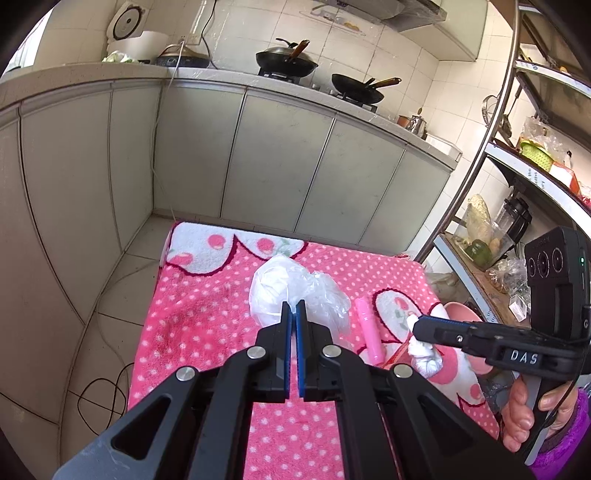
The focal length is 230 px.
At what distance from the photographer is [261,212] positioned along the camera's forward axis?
3.711ft

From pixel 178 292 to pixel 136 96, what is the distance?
764 mm

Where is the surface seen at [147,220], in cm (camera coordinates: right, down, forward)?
(-77.0, -15.9, 101.5)

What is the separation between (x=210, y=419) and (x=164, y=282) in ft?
0.847

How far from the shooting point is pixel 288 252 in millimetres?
384

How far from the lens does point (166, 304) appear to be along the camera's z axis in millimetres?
236

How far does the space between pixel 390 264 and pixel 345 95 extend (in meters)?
1.035

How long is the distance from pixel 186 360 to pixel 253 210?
978 millimetres

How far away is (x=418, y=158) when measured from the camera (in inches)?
38.69

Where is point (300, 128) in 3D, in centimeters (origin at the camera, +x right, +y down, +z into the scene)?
(2.6, -52.5, 87.6)

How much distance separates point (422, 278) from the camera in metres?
0.449

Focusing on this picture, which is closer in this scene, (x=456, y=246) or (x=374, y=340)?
(x=374, y=340)

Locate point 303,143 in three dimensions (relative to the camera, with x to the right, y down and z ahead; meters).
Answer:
(0.042, -0.473, 0.921)

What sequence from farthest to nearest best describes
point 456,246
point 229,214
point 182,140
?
1. point 229,214
2. point 182,140
3. point 456,246

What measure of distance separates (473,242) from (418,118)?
0.936m

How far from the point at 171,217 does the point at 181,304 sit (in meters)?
1.016

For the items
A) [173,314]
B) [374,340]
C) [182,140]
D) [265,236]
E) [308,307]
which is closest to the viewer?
[308,307]

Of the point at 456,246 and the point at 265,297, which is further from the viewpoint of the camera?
the point at 456,246

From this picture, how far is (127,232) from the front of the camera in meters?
0.786

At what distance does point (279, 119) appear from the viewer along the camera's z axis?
2.751ft

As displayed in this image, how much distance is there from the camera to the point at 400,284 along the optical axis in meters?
0.420

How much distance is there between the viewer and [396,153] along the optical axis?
96.7 cm

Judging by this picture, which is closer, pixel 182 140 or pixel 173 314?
pixel 173 314
